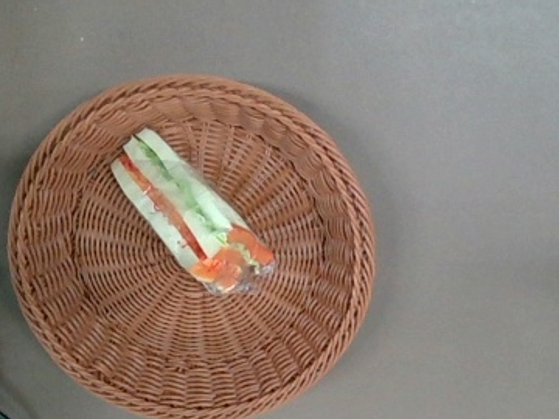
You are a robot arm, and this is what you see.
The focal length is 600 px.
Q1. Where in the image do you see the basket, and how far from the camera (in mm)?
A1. (97, 322), 520 millimetres

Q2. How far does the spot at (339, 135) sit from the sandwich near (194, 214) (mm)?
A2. 154

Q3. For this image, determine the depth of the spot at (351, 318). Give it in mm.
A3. 491

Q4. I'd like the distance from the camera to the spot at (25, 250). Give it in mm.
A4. 475

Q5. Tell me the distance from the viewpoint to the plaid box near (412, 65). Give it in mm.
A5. not in this picture

